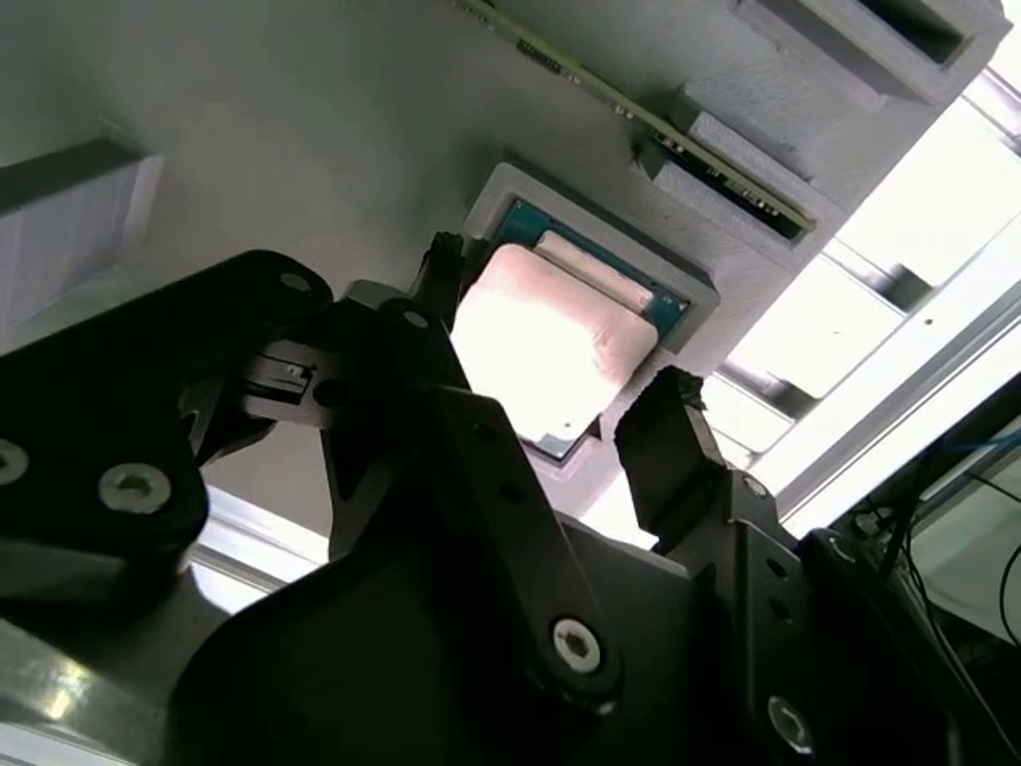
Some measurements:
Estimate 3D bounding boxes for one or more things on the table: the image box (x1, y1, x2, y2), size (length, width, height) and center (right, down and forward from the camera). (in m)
1. gray plastic block: [638, 91, 846, 271]; [0.050, 0.015, 0.032]; [0.051, -0.039, 0.130] m

